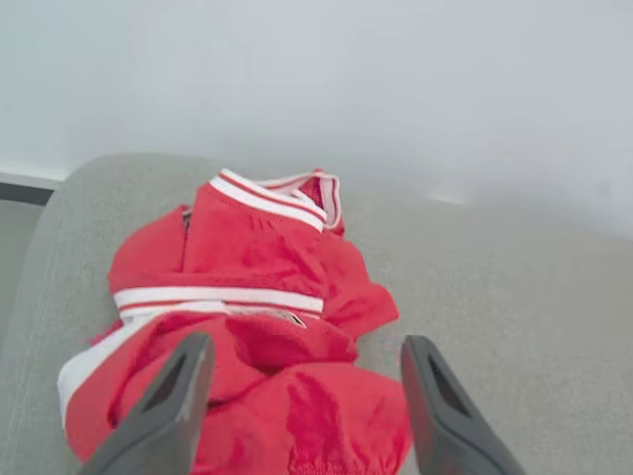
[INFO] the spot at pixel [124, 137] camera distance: 70.3cm
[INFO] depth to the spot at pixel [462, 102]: 66.6cm
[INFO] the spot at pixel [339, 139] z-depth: 70.7cm
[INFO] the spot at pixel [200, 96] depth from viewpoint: 66.2cm
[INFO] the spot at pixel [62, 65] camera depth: 62.9cm
